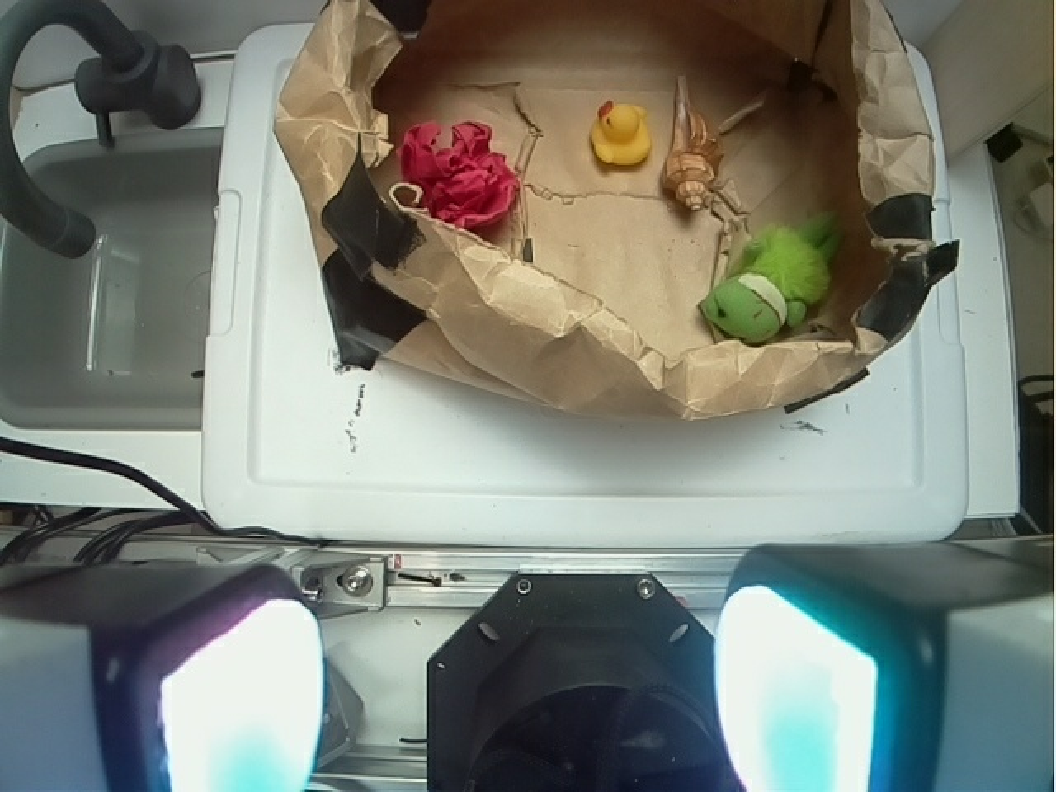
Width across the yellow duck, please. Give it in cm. 3.1
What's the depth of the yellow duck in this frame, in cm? 28.8
